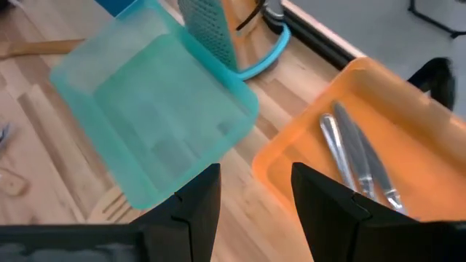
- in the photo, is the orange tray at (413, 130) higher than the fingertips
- Yes
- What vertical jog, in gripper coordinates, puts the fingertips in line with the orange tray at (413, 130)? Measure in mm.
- Down by 45 mm
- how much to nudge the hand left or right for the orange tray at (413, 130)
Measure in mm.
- Right by 206 mm
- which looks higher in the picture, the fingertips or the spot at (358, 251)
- The fingertips
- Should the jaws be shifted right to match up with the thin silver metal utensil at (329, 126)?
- Yes
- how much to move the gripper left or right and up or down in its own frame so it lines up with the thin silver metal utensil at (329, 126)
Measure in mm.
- Right by 109 mm and down by 47 mm
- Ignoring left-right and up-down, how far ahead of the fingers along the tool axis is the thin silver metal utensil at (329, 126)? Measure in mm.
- 193 mm
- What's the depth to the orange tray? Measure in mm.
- 288 mm
